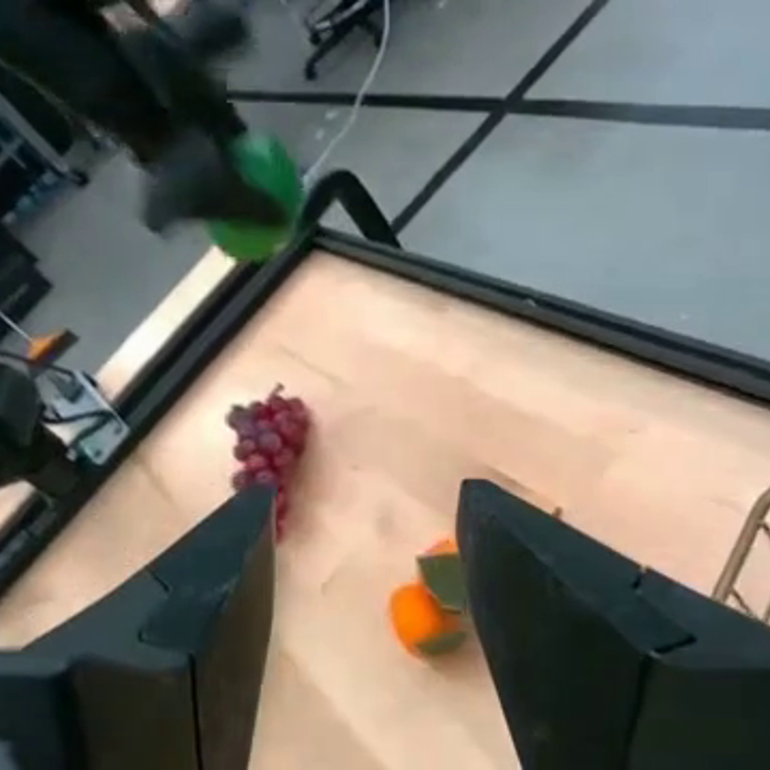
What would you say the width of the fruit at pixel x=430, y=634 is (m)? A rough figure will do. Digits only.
0.03
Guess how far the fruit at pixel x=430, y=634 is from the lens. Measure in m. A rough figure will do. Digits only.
0.39
